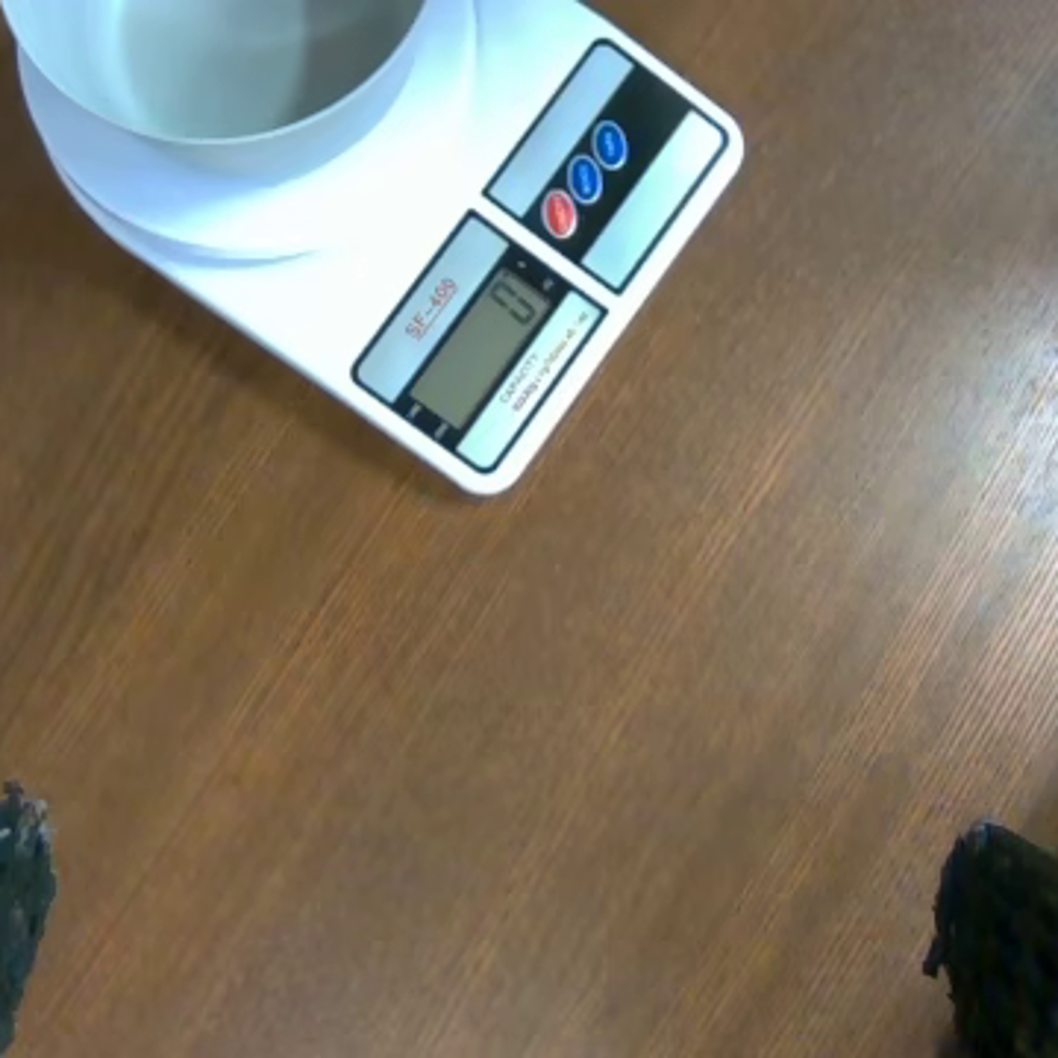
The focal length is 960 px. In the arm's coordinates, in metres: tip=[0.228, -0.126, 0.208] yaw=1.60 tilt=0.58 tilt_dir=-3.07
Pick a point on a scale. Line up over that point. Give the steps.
Scale: at (439, 268)
Going straight down, the gripper lands at: (524, 714)
Gap right in the image ~ -0.028 m
Gap up in the image ~ 0.142 m
Image right, in the arm's axes = (cos(yaw), sin(yaw)) = (cos(1.60), sin(1.60)) = (-0.029, 1.000)
Image up, in the arm's axes = (-sin(yaw), cos(yaw)) = (-1.000, -0.029)
Move = gap right * image right + gap up * image up = -0.028 * (-0.029, 1.000) + 0.142 * (-1.000, -0.029) = (-0.141, -0.032) m
Target = tip + move = (0.228, -0.126) + (-0.141, -0.032) = (0.087, -0.158) m
Distance to move = sqrt((-0.141)**2 + (-0.032)**2) = 0.145 m
Lined up before the move (within 0.02 m)? 0.145 >= 0.02, so no
